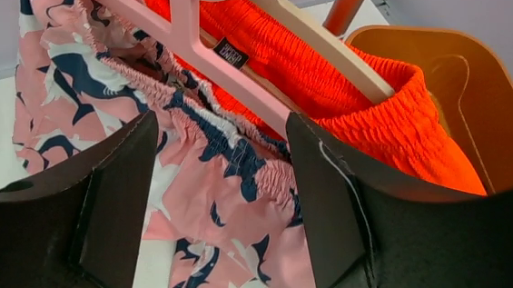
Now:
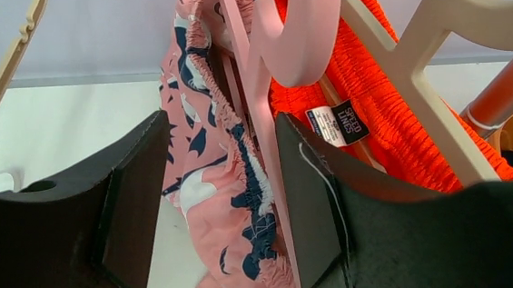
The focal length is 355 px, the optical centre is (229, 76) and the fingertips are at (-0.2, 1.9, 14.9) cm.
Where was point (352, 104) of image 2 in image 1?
[228, 39]
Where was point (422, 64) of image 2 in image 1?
out of view
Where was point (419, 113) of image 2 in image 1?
[294, 27]
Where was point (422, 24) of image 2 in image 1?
out of view
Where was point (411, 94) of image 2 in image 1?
[282, 14]
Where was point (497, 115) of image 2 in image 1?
[342, 26]
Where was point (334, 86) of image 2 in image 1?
[208, 32]
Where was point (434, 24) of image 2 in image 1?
out of view
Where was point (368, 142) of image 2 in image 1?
[250, 64]
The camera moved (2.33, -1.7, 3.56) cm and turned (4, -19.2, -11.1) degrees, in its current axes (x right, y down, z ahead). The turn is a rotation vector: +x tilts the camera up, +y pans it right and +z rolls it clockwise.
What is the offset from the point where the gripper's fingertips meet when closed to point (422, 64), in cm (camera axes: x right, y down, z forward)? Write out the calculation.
Match in image 1: out of view, so can't triangulate
Depth by eye ≈ 15.6 cm
Right of the camera = (x − centre x) × depth ÷ focal length = (422 − 229) × 15.6 ÷ 355 = 8.5 cm
Down from the camera = (y − centre y) × depth ÷ focal length = (64 − 76) × 15.6 ÷ 355 = -0.5 cm
Offset = (right, down, depth) − fingertips = (8.5, -0.5, 15.6) − (-0.2, 1.9, 14.9) = (8.7, -2.4, 0.7) cm
Is that point where the fingertips would close? no
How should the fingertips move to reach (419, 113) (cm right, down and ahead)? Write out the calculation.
Match in image 1: (294, 27)
Lens distortion: small
Corrected for the turn = (294, 27) rotated by (-4, 19.2, 11.1) degrees = (436, 75)
Parallax in y = 75 − 113 = -38 px
Pixels from centre = 75 − 76 = -1 px
Depth = (focal length × move down − pixels from centre × move ahead) ÷ parallax = (355 × (-1.7) − (-1) × 3.56) ÷ (-38) = (-603.5 − (-3.56)) ÷ (-38) = -599.94 ÷ (-38) = 15.8 cm
Right of the camera ≈ 8.6 cm
Down from the camera ≈ 1.6 cm
Offset = (right, down, depth) − fingertips = (8.6, 1.6, 15.8) − (-0.2, 1.9, 14.9) = (8.8, -0.3, 0.9) cm
Is that point where the fingertips would close? no
